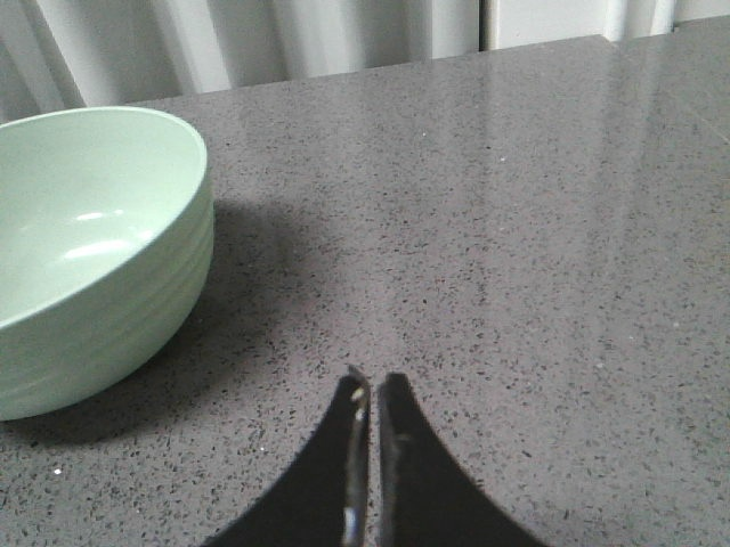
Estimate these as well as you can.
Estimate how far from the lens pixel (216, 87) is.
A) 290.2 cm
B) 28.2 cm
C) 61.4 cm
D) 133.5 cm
C)

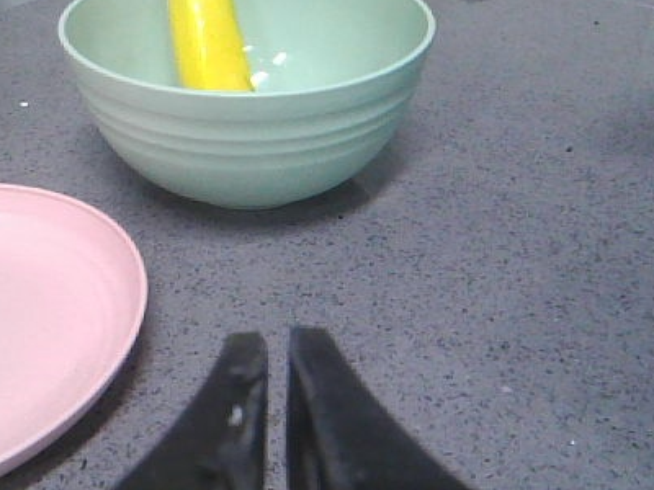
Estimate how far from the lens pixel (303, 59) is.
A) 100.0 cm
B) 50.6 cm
B)

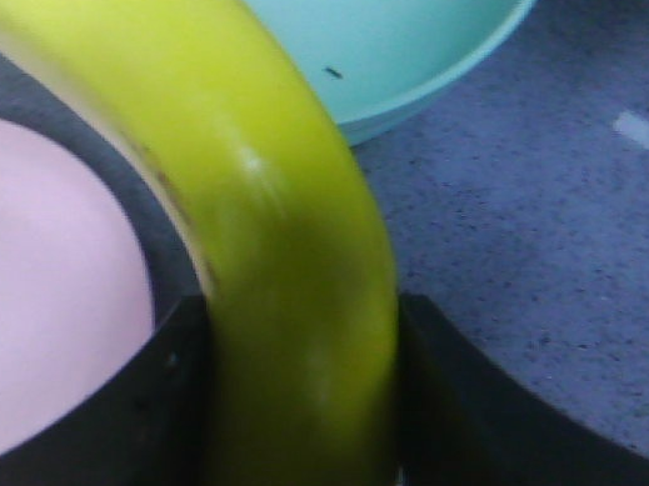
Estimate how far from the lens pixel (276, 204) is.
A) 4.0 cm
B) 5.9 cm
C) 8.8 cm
C)

